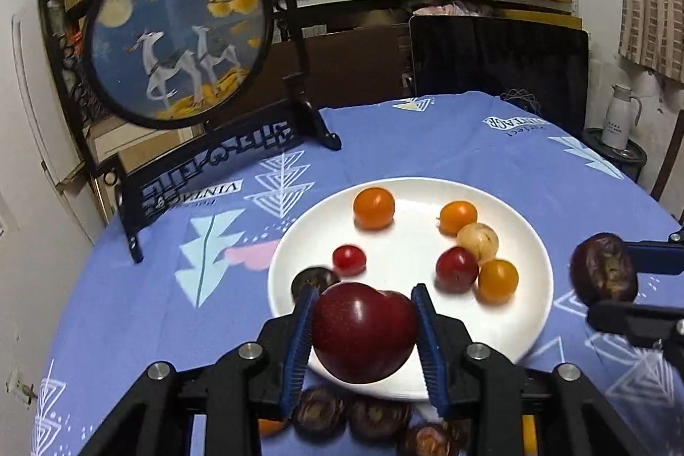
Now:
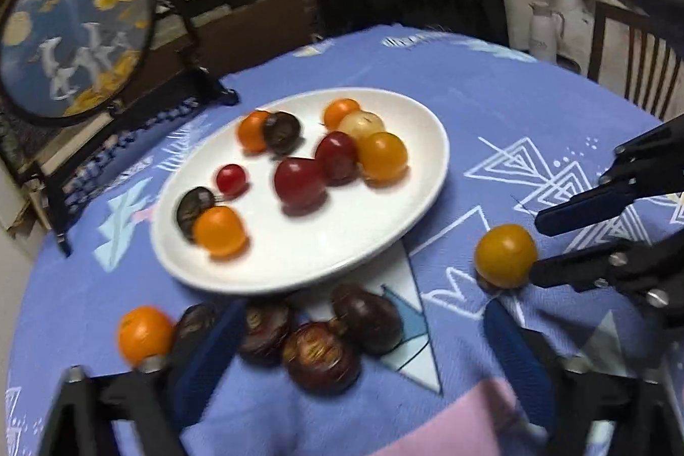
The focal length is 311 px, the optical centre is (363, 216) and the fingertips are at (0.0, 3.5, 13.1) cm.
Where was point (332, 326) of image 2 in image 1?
[446, 429]
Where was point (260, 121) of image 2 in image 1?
[382, 203]
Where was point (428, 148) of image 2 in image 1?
[533, 280]
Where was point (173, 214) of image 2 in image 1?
[288, 283]
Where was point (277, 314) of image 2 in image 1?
[394, 410]
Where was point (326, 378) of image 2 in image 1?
out of view
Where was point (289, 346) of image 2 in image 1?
[407, 440]
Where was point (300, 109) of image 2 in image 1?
[415, 192]
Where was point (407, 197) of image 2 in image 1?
[512, 327]
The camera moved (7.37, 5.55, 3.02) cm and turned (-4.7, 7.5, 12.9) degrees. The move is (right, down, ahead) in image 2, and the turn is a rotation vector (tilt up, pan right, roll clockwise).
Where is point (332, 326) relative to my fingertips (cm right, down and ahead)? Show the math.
Match in image 1: (446, 429)
Lens distortion: too large to triangulate
Estimated depth ≈ 14.7 cm
Right of the camera ≈ -1.5 cm
Down from the camera ≈ 5.5 cm
From the fingertips = (right, down, depth) - fingertips = (-1.5, 5.5, 14.7) - (0.0, 3.5, 13.1) = (-1.5, 2.0, 1.6) cm
If I closed now, would that point be between the fingertips? no
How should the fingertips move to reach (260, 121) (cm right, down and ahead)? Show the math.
Match in image 1: (382, 203)
Lens distortion: too large to triangulate
Estimated depth ≈ 29.1 cm
Right of the camera ≈ -10.4 cm
Down from the camera ≈ -9.6 cm
From the fingertips = (right, down, depth) - fingertips = (-10.4, -9.6, 29.1) - (0.0, 3.5, 13.1) = (-10.4, -13.1, 16.0) cm
If I closed now, would that point be between the fingertips? no
